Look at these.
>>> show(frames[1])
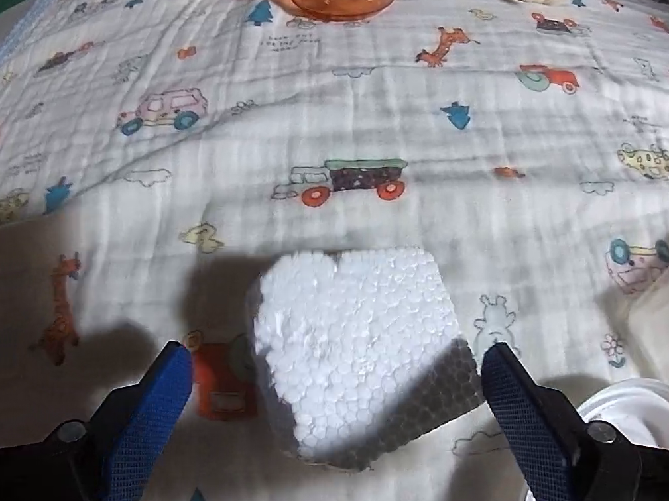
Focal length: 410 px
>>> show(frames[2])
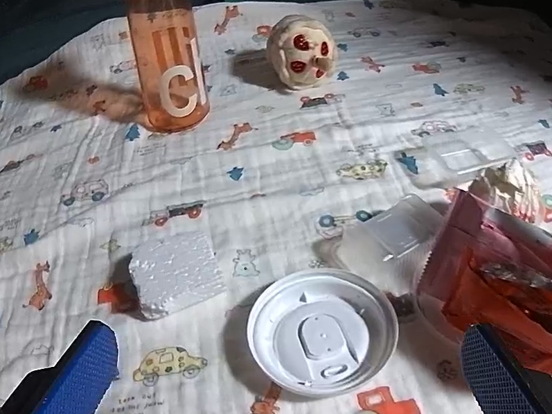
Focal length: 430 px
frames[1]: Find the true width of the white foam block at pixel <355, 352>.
6.2 cm
